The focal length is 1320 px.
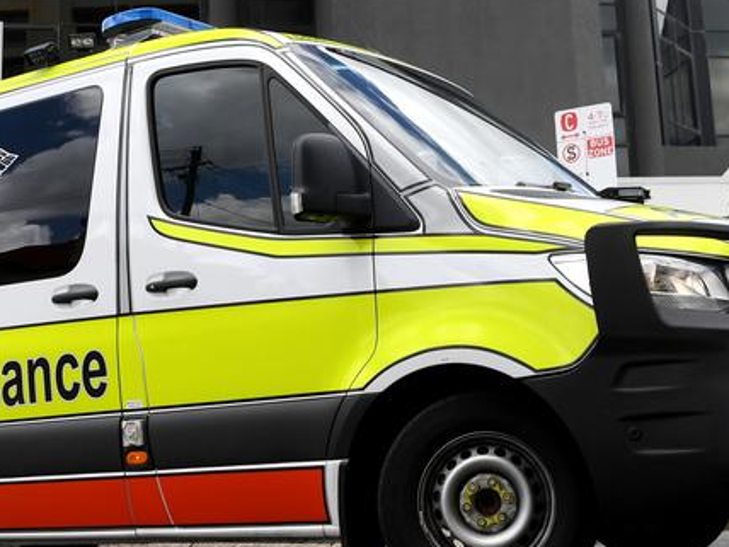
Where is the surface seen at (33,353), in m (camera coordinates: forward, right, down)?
(5.67, -1.44, 0.35)

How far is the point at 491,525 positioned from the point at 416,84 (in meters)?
2.10

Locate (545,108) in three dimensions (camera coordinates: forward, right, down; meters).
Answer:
(26.96, 3.68, -3.36)

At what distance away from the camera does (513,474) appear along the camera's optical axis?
4596mm

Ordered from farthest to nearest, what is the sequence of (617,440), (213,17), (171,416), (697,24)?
1. (697,24)
2. (213,17)
3. (171,416)
4. (617,440)

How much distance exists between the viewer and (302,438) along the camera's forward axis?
16.2 ft

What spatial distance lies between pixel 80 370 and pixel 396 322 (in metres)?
1.52

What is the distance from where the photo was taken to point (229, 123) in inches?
210

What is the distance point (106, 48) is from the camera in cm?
633

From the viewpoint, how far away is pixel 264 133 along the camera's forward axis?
5.24 m

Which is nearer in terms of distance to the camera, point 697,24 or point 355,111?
point 355,111

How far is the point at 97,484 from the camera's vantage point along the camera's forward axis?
5447 mm

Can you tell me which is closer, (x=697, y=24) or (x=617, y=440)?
(x=617, y=440)

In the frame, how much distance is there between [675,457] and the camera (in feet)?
14.4

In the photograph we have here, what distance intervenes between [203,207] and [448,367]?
129 cm

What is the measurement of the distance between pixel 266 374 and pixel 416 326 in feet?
2.22

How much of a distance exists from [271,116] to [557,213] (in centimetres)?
124

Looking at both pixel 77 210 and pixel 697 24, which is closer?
pixel 77 210

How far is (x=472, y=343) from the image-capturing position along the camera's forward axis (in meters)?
4.59

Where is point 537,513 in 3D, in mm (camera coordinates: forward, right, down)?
(4585, 596, 830)

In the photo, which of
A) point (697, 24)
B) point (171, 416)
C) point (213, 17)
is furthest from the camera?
point (697, 24)

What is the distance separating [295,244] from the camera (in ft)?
16.5

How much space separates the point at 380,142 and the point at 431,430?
1.11m
